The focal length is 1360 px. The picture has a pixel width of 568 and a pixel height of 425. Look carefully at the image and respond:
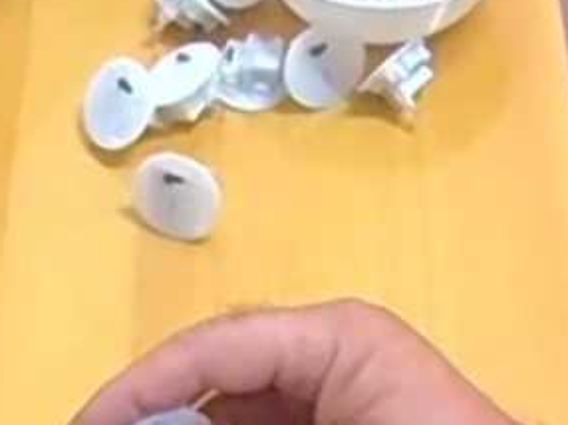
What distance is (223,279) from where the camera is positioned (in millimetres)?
491

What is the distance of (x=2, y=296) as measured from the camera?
0.484m

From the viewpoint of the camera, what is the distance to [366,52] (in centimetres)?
52.5

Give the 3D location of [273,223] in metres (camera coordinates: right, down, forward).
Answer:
(-0.004, 0.004, 0.504)

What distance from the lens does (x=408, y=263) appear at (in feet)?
1.637

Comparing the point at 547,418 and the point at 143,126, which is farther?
the point at 143,126

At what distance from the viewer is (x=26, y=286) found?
0.486 metres

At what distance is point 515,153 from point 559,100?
2.7cm

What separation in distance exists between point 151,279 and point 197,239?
2.2cm

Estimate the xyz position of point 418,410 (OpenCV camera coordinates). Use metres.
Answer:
(0.037, 0.054, 0.368)

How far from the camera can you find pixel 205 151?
0.513m

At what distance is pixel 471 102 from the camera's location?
519 mm

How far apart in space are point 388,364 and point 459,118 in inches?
6.61

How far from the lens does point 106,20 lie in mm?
557

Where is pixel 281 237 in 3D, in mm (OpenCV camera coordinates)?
(-1, 9, 502)

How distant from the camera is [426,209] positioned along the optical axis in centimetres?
50.9

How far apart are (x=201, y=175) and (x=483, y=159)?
11.1 cm

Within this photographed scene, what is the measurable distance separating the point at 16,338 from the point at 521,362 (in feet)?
0.576

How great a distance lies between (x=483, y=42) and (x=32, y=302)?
19.6cm
